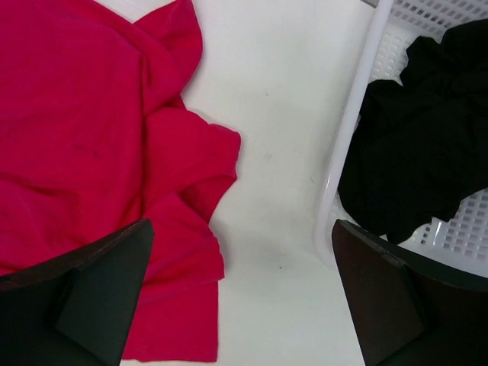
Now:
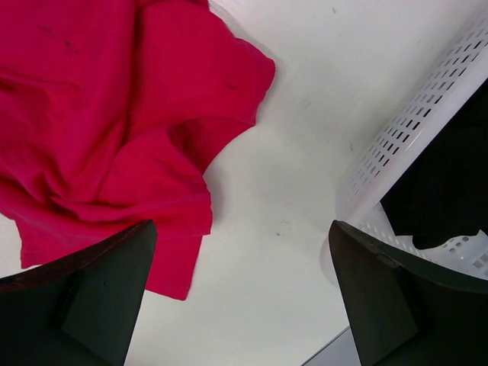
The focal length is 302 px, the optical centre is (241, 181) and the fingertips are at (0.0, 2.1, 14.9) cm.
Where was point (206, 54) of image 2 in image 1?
[191, 137]
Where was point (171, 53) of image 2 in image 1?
[168, 142]
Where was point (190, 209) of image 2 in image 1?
[203, 254]
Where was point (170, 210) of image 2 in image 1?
[187, 261]
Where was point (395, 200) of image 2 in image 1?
[357, 206]
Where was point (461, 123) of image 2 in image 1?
[373, 136]
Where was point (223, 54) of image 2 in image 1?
[203, 134]
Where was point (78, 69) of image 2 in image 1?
[103, 168]
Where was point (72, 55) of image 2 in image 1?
[99, 159]
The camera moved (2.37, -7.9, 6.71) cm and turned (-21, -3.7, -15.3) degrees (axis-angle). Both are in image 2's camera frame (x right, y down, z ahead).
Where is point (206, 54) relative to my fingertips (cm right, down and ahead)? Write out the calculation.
Match in image 1: (191, 137)
Lens distortion: small
With the camera's turn undone = (191, 137) rotated by (21, 3.7, 15.3) degrees = (237, 3)
Shift in y = 3 - 54 = -51 px
Pixels from centre = 3 - 181 = -178 px
Depth = (focal length × move down - pixels from centre × move ahead) / shift = (302 × (-7.9) - (-178) × 6.71) / (-51) = (-2385.8 - (-1194.38)) / (-51) = -1191.42 / (-51) = 23.4 cm
Right of the camera = (x - centre x) × depth / focal length = (206 - 241) × 23.4 / 302 = -2.7 cm
Down from the camera = (y - centre y) × depth / focal length = (54 - 181) × 23.4 / 302 = -9.8 cm
From the fingertips = (right, down, depth) - fingertips = (-2.7, -9.8, 23.4) - (0.0, 2.1, 14.9) = (-2.7, -11.9, 8.5) cm
Would the fingertips close on that exact spot? no
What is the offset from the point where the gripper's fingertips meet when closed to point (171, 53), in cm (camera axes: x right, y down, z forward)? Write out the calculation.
Match in image 1: (168, 142)
Lens distortion: small
With the camera's turn undone = (168, 142) rotated by (21, 3.7, 15.3) degrees = (210, 2)
Shift in y = 2 - 53 = -51 px
Pixels from centre = 2 - 181 = -179 px
Depth = (focal length × move down - pixels from centre × move ahead) / shift = (302 × (-7.9) - (-179) × 6.71) / (-51) = (-2385.8 - (-1201.09)) / (-51) = -1184.71 / (-51) = 23.2 cm
Right of the camera = (x - centre x) × depth / focal length = (171 - 241) × 23.2 / 302 = -5.4 cm
Down from the camera = (y - centre y) × depth / focal length = (53 - 181) × 23.2 / 302 = -9.8 cm
From the fingertips = (right, down, depth) - fingertips = (-5.4, -9.8, 23.2) - (0.0, 2.1, 14.9) = (-5.4, -11.9, 8.3) cm
Would the fingertips close on that exact spot? no
